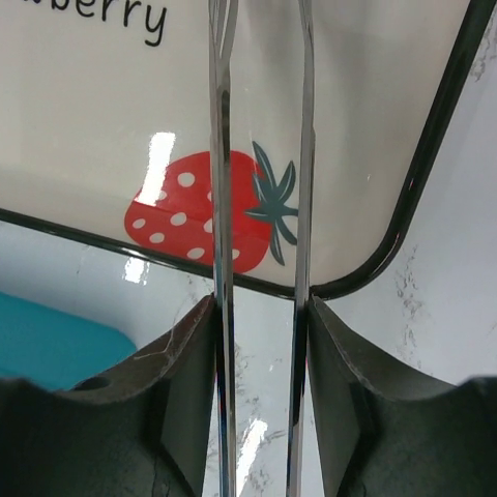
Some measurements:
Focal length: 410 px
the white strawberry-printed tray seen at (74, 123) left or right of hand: left
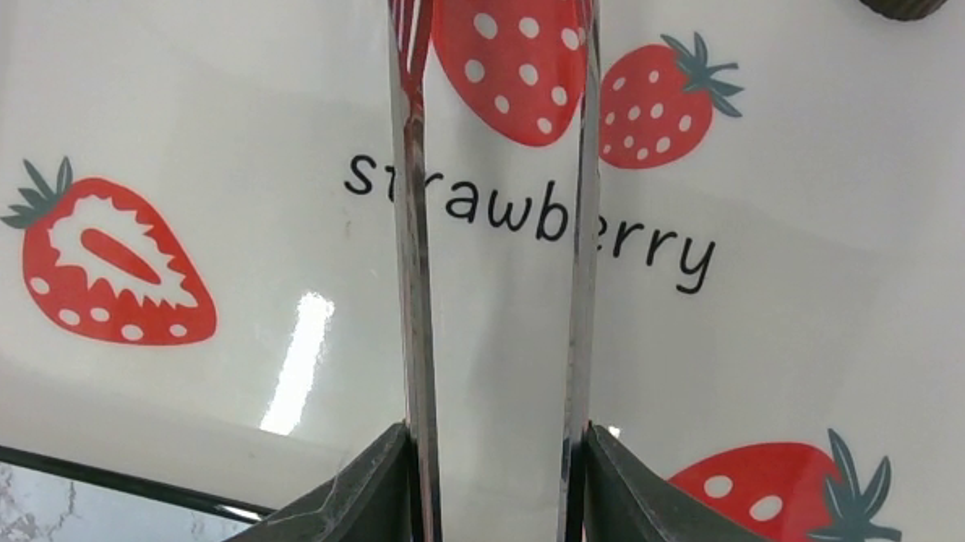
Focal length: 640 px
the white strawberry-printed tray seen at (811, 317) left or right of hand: right
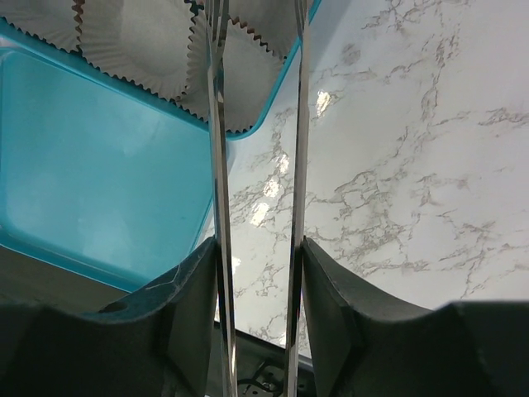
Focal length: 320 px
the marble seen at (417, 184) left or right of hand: right
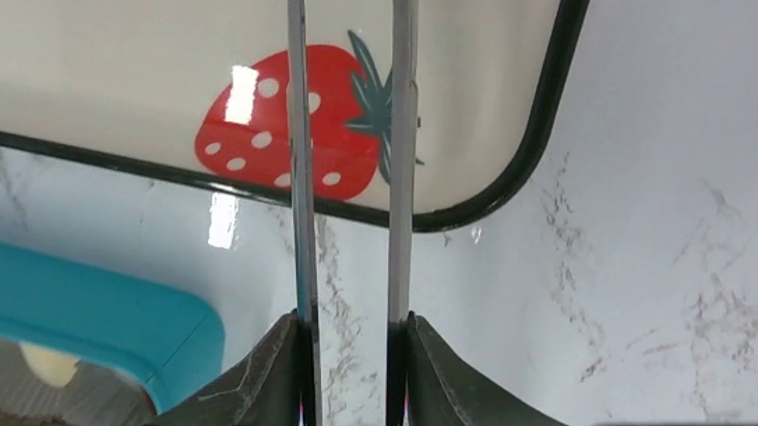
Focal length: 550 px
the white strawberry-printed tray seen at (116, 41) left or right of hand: left
